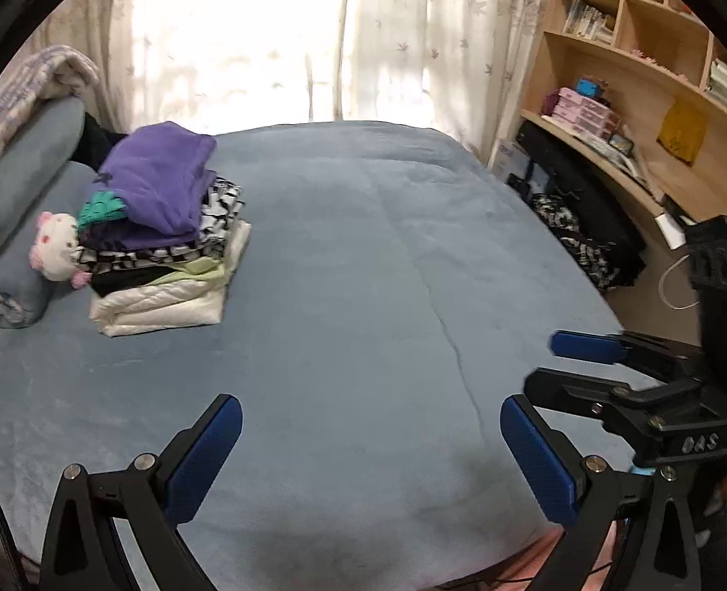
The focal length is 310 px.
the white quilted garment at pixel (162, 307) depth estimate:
47.0cm
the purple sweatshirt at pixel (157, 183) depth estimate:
41.4cm
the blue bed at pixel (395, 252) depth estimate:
69.5cm
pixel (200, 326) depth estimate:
51.8cm
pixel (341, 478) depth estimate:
37.8cm
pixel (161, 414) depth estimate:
39.6cm
